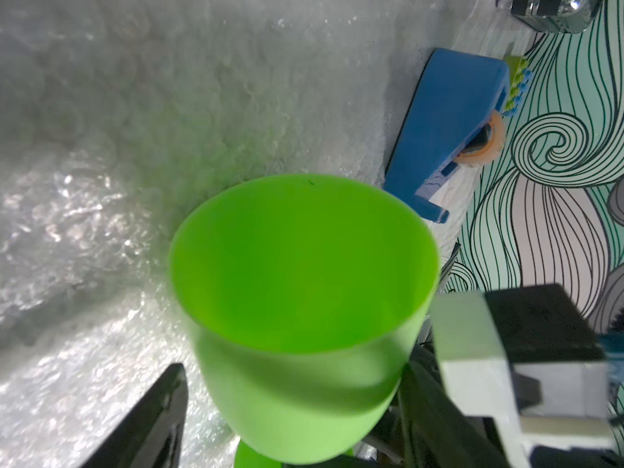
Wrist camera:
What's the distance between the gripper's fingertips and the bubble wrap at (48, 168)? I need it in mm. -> 87 mm
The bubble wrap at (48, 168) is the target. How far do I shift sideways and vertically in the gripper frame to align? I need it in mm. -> left: 62 mm, then up: 60 mm
